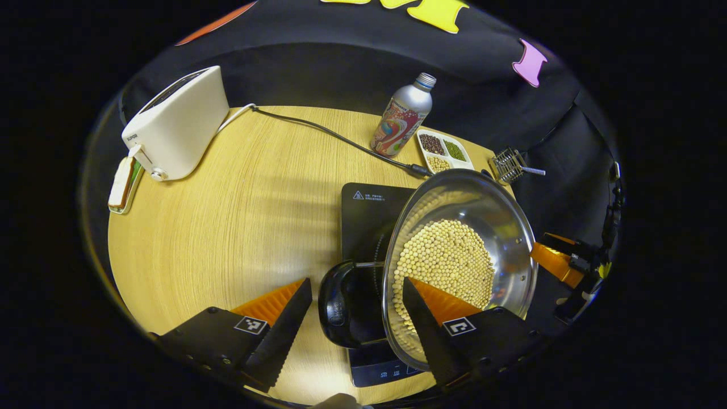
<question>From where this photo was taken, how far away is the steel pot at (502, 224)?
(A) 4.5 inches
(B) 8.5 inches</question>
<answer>B</answer>
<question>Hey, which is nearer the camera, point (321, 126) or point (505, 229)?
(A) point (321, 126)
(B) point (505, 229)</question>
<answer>B</answer>
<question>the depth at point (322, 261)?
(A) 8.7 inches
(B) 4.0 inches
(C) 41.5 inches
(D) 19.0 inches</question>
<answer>A</answer>
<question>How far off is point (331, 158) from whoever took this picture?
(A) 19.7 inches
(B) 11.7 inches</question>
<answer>B</answer>
